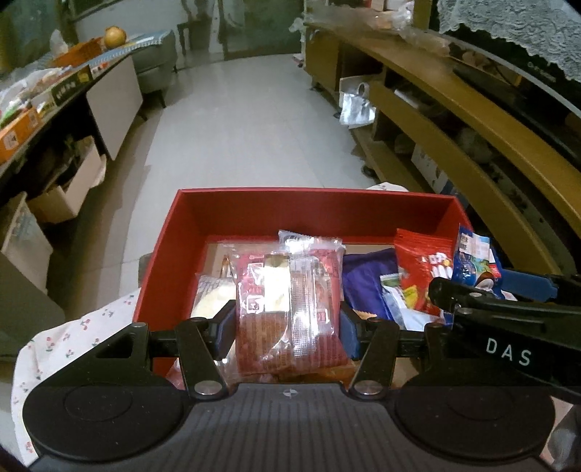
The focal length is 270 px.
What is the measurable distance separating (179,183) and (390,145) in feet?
2.115

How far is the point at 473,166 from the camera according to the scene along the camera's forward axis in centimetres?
33.1

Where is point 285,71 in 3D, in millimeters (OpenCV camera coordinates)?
(-36, -1130, 1512)

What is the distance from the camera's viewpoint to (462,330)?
88 mm

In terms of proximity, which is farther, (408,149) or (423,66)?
(408,149)

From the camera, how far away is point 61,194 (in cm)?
46.1

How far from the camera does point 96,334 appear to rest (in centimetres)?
21.3

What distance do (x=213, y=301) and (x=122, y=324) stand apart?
0.436 ft

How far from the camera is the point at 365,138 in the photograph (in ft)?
2.320

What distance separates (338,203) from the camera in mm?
249

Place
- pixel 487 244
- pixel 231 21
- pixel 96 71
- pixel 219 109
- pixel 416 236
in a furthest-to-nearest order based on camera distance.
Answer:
1. pixel 231 21
2. pixel 219 109
3. pixel 96 71
4. pixel 416 236
5. pixel 487 244

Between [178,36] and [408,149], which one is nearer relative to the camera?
[408,149]

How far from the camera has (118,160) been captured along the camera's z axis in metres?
0.902

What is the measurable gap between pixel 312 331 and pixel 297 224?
0.507ft

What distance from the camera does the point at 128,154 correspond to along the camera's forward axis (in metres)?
0.930

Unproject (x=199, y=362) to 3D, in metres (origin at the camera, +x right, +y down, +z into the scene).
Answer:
(-0.027, 0.034, 0.071)

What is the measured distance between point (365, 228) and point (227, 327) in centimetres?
19.8
